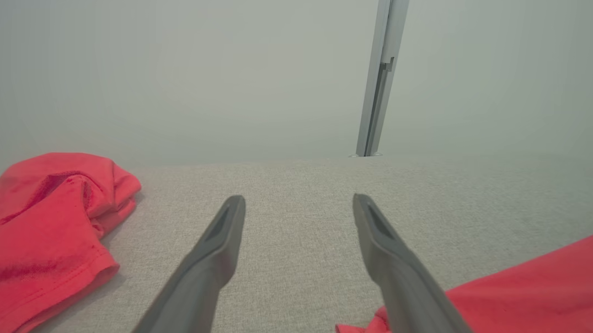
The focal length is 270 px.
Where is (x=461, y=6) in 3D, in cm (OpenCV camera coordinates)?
(39.8, -38.6, 64.8)

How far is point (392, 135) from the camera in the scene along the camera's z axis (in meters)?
0.788

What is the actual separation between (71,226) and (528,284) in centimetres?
38.1

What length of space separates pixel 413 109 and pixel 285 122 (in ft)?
1.193

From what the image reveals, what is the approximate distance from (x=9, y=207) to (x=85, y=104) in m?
0.457

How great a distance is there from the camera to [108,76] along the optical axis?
0.585 m

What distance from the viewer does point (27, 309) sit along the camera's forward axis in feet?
0.558

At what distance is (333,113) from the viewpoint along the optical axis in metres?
0.717

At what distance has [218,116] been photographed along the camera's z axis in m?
0.665

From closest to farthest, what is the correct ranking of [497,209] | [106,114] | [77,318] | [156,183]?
[77,318], [497,209], [156,183], [106,114]

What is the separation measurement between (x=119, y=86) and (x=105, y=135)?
12.3cm

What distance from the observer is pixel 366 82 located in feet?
2.289

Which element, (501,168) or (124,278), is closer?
(124,278)

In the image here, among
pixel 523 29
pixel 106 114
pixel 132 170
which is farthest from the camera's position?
pixel 523 29

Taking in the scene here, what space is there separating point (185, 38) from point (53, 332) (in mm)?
560

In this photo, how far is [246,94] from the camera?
0.656 metres

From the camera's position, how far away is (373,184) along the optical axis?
0.364m

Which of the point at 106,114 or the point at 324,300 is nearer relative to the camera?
the point at 324,300

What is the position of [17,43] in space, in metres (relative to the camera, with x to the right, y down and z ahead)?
(-0.545, -0.242, 0.525)

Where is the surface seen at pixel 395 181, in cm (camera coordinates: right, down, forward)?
(13.8, 2.1, 37.3)

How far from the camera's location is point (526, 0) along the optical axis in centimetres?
65.9

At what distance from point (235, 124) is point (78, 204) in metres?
0.477

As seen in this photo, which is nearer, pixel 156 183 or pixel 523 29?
pixel 156 183
